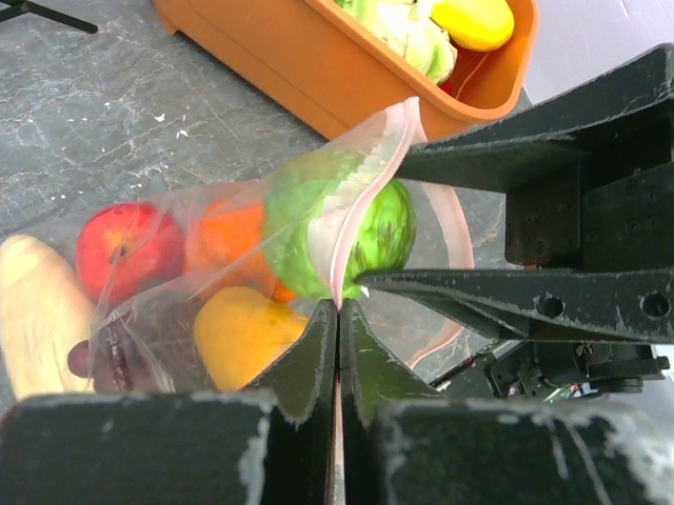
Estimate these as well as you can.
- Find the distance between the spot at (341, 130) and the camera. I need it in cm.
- Somewhere near 47.7 centimeters.
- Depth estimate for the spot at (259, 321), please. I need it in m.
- 0.227 meters.
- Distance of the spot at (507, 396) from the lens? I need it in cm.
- 51.7 centimeters, roughly.
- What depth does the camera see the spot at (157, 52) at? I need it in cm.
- 45.9 centimeters.
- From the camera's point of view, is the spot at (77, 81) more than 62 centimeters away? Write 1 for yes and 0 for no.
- 0
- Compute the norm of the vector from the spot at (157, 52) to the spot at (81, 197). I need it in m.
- They're about 0.176 meters apart.
